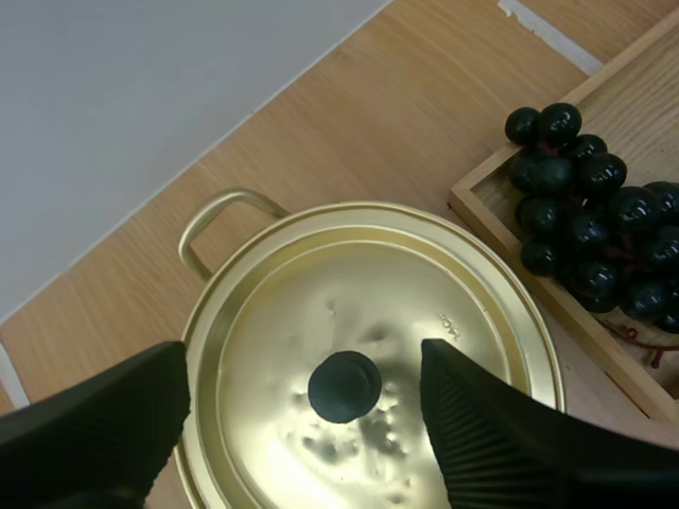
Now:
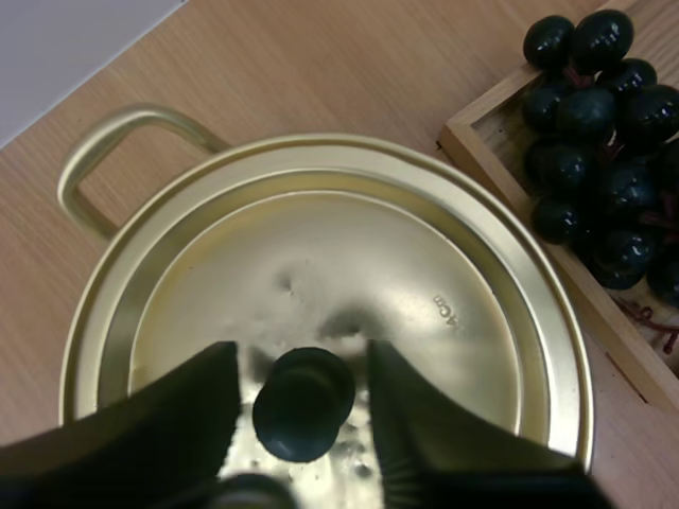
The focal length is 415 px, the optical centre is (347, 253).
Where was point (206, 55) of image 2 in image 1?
[269, 149]
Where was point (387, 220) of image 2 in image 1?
[402, 260]
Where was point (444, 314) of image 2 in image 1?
[446, 326]
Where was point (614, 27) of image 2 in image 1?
[566, 114]
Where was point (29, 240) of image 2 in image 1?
[136, 291]
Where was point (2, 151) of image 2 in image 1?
[122, 226]
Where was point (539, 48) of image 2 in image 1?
[517, 130]
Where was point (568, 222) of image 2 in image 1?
[548, 258]
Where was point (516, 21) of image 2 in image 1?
[504, 110]
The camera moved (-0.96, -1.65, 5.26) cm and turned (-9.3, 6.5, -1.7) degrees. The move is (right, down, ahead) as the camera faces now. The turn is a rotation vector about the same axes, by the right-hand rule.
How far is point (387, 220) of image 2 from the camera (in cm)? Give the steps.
Match in image 1: (402, 260)
Lens distortion: small
With the camera's turn undone = (402, 260) rotated by (9.3, -6.5, 1.7) degrees = (356, 193)
Parallax in x = 356 - 387 = -31 px
Pixels from centre = 356 - 347 = 9 px
Depth = (focal length × move right - pixels from centre × move ahead) / parallax = (415 × (-0.96) - 9 × 5.26) / (-31) = (-398.4 - 47.34) / (-31) = -445.74 / (-31) = 14.4 cm
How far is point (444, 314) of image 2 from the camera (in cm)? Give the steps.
Match in image 1: (446, 326)
Lens distortion: small
With the camera's turn undone = (446, 326) rotated by (9.3, -6.5, 1.7) degrees = (395, 259)
Parallax in y = 259 - 314 = -55 px
Pixels from centre = 259 - 253 = 6 px
Depth = (focal length × move down - pixels from centre × move ahead) / parallax = (415 × (-1.65) - 6 × 5.26) / (-55) = (-684.75 - 31.56) / (-55) = -716.31 / (-55) = 13.0 cm
